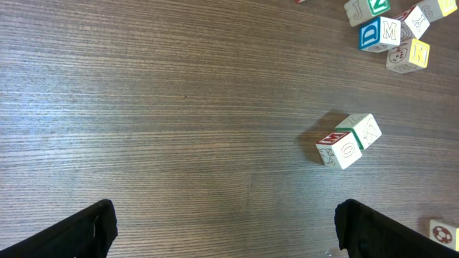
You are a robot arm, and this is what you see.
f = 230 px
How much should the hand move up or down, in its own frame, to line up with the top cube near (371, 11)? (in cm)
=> 7.8 cm up.
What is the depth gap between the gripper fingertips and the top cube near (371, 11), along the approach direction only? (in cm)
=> 21.9 cm.
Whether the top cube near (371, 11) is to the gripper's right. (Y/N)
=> Y.
